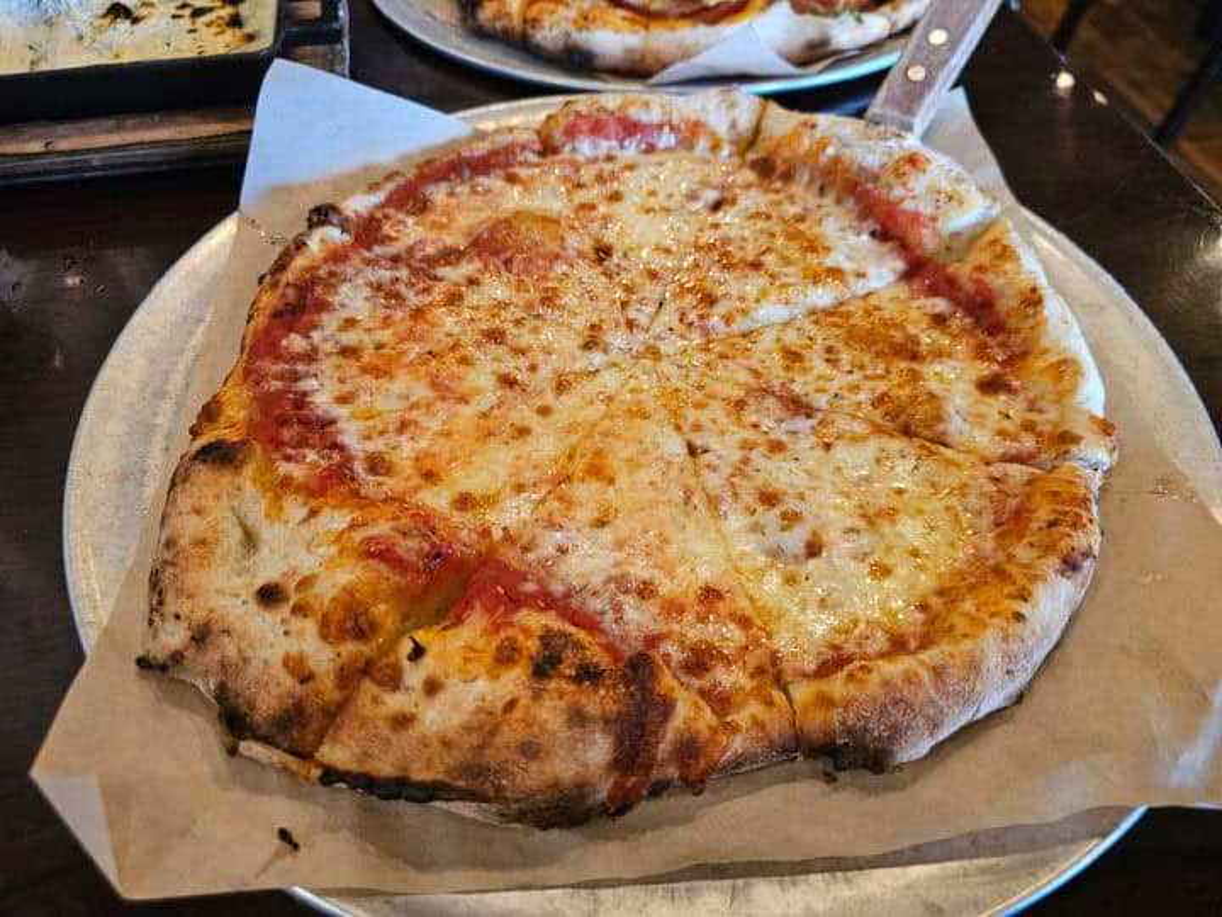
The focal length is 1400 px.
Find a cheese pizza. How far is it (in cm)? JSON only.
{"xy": [637, 466], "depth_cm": 43.1}
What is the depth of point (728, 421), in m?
0.449
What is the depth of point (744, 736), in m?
0.366
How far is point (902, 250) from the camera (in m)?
0.510
